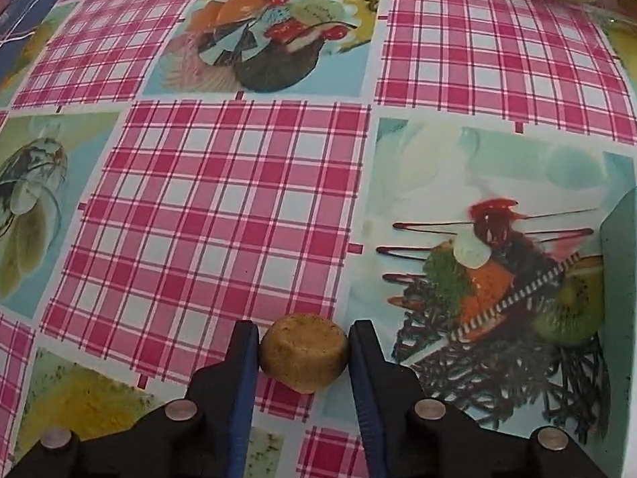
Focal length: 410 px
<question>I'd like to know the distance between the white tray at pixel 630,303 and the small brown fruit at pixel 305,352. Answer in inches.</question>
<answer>3.8 in</answer>
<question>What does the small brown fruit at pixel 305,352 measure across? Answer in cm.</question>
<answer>2.5 cm</answer>
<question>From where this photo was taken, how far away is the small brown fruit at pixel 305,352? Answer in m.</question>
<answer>0.111 m</answer>
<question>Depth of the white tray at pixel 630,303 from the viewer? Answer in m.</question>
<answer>0.088 m</answer>
